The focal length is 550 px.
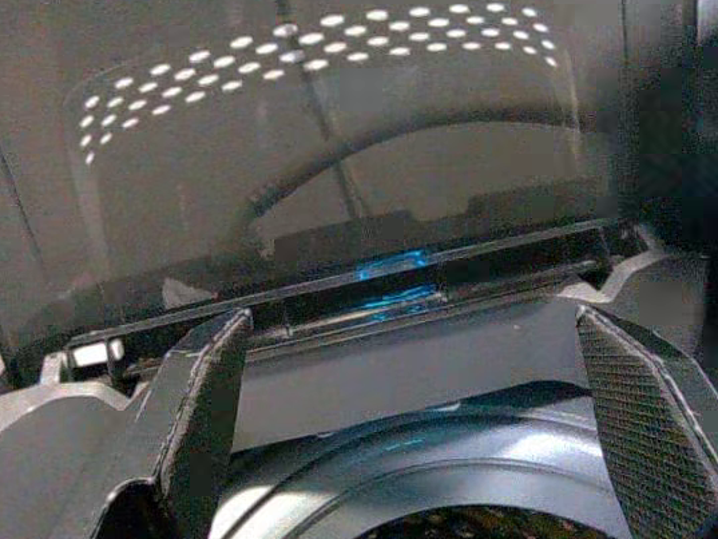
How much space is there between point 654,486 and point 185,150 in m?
0.264

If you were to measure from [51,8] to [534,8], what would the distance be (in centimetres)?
23.9

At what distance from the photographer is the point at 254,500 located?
1.264 feet

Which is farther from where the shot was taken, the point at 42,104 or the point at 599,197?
the point at 599,197

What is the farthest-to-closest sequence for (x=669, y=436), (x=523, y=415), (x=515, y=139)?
(x=523, y=415), (x=515, y=139), (x=669, y=436)

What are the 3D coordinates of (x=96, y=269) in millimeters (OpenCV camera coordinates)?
(-148, 0, 303)

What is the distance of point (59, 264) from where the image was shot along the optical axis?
29.7cm

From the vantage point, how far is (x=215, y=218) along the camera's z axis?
30.6 centimetres

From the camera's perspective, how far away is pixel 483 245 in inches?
12.77

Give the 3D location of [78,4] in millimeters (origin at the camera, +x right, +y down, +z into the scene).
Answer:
(-132, -125, 249)

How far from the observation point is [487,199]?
1.085 feet

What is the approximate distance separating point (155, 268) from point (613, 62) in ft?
0.925

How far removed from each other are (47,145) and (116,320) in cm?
10.5

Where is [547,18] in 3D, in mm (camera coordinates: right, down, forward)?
(100, -133, 288)

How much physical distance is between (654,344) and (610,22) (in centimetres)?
26.4

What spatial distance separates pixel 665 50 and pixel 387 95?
15.7 cm

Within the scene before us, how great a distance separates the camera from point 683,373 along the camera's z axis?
8.3 cm

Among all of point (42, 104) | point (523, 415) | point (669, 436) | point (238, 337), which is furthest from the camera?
point (523, 415)

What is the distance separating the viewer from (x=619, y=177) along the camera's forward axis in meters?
0.332

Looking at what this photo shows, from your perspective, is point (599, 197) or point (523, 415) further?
point (523, 415)

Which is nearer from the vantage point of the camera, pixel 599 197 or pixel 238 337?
pixel 238 337

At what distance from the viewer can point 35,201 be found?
0.281m

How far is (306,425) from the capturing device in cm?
33.7
